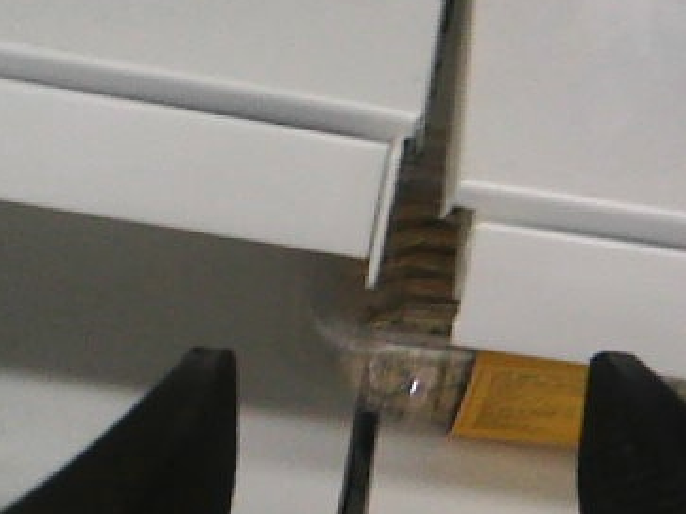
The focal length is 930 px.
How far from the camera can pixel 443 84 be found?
0.821ft

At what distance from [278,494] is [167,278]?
16.7 centimetres

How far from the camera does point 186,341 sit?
55.7cm

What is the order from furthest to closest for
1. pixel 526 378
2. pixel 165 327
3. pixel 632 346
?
pixel 165 327 > pixel 526 378 > pixel 632 346

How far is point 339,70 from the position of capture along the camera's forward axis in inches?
8.92

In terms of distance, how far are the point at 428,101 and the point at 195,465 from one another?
5.87 inches

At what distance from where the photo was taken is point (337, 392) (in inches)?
21.24

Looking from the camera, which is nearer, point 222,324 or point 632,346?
point 632,346

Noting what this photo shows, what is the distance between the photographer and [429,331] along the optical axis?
1.491ft

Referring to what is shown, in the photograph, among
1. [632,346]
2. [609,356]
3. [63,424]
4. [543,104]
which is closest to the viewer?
[609,356]

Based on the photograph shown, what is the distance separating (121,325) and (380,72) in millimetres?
371

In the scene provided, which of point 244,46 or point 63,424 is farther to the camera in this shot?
point 63,424

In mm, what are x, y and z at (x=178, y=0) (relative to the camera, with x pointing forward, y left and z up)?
(241, 42, 66)

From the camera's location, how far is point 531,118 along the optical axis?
0.718 feet

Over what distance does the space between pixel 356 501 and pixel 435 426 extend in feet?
0.188

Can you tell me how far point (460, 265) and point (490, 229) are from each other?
0.019m

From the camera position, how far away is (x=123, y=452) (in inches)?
3.64

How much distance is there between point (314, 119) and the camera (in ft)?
0.710

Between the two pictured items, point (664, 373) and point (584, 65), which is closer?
point (664, 373)

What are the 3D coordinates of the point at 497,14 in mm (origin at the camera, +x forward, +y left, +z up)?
(254, -43, 68)

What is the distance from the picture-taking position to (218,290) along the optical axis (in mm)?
589

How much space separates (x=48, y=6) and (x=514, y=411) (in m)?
0.324

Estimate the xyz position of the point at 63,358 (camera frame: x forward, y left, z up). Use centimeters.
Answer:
(54.2, 15.4, -5.5)
